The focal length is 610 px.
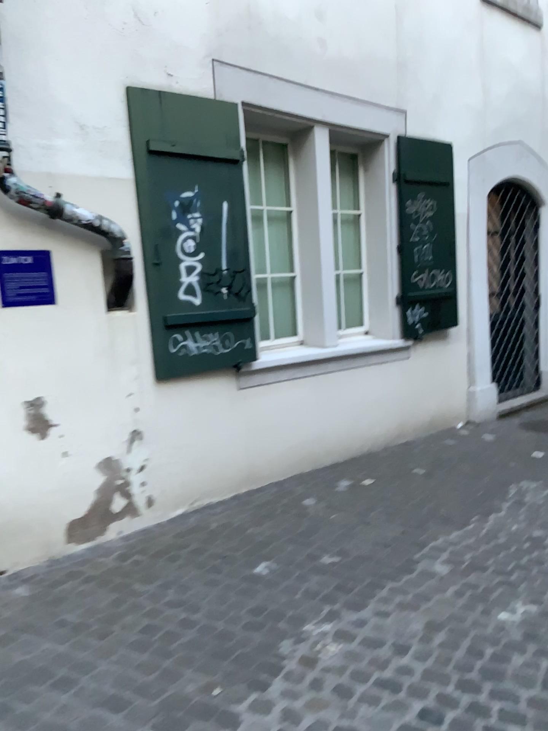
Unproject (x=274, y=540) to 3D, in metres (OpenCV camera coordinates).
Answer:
(0.01, 0.99, 3.31)

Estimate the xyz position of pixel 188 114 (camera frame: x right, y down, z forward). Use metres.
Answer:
(-0.51, -1.47, 3.69)

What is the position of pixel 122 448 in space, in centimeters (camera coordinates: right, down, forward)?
(-86, 52, 348)

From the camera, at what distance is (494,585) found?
2723 mm

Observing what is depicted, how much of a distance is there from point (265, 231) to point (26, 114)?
204 centimetres

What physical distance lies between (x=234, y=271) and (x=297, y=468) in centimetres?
156

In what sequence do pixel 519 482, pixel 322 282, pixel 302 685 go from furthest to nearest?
pixel 322 282 → pixel 519 482 → pixel 302 685

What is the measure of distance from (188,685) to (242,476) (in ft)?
6.82

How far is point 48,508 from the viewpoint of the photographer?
3182 mm

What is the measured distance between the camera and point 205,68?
379cm

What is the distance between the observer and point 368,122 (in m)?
4.92

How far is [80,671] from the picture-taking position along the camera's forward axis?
7.18 feet

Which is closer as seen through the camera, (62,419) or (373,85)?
(62,419)

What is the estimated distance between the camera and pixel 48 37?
312 centimetres

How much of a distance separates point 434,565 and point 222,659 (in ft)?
3.93

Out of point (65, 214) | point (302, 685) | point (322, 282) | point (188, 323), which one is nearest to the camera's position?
point (302, 685)

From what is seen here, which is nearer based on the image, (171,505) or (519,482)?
(171,505)

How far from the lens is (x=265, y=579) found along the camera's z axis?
2.86 m

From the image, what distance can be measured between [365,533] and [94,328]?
6.16 ft

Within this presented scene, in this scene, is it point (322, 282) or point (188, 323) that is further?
point (322, 282)

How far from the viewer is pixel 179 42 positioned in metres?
3.66

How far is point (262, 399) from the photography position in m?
4.27

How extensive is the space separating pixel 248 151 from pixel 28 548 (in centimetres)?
312
